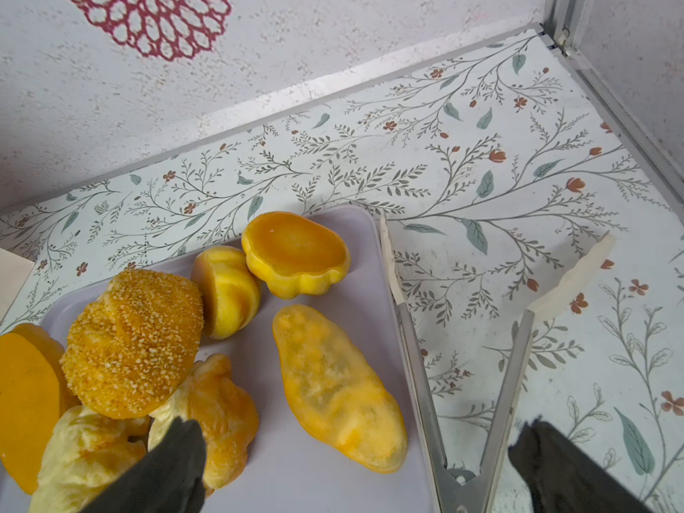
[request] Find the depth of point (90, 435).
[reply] 25 centimeters
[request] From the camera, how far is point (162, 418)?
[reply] 21 centimeters
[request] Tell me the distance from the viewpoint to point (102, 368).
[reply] 21 centimeters
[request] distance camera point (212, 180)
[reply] 43 centimeters
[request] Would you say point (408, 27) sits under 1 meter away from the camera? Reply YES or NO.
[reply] YES
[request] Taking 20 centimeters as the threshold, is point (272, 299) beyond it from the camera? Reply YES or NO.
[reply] YES
